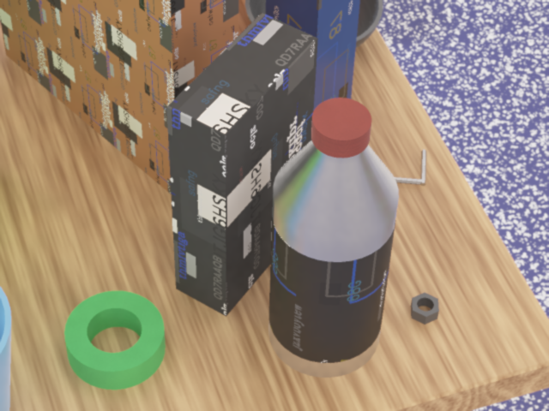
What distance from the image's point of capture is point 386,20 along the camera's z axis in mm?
2404

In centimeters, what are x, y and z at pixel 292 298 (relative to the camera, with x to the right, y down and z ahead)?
(1.0, 5.1, 77.9)

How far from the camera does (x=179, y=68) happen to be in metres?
0.825

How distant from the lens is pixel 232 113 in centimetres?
74.1

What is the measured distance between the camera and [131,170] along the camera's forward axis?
3.044 ft

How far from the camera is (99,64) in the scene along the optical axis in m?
0.892

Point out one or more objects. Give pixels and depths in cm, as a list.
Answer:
- nut [426, 302]: 85.8 cm

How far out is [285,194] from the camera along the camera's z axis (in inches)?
29.03

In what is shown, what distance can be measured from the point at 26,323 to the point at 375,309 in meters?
0.212

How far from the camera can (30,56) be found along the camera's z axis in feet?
3.168

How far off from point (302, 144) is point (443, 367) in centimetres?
15.6

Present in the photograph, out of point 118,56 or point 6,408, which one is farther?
point 118,56

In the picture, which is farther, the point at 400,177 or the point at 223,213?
the point at 400,177

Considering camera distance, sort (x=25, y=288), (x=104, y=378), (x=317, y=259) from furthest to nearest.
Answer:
(x=25, y=288)
(x=104, y=378)
(x=317, y=259)

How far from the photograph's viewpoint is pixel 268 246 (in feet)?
2.820

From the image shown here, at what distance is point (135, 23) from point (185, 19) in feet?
0.127

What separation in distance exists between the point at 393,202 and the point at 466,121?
5.039 feet

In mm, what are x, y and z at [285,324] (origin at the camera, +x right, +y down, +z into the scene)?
(6, 68, 802)
